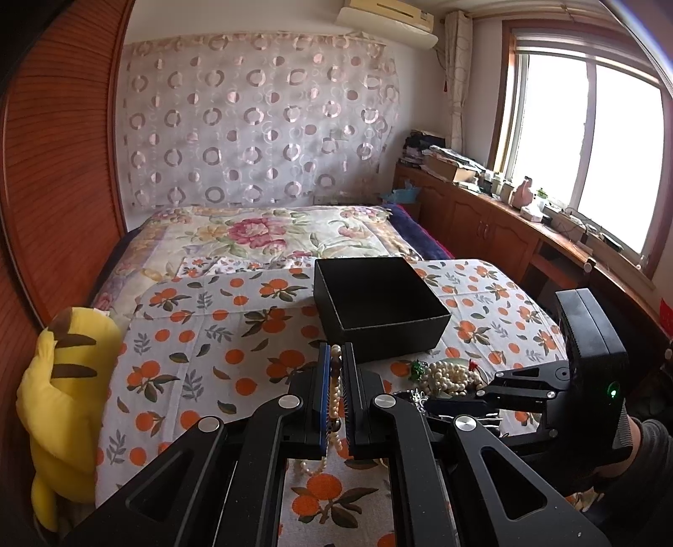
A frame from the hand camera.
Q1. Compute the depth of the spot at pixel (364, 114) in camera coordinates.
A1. around 5.9 feet

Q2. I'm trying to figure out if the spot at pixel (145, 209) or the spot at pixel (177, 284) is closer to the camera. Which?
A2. the spot at pixel (177, 284)

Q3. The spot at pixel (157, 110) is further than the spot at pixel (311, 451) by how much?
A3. around 3.9 feet

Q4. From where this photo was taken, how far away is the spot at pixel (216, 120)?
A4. around 4.9 feet

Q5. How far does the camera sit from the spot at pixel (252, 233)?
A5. around 3.6 feet

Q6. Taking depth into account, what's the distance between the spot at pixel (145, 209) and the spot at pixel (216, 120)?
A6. around 3.0 feet

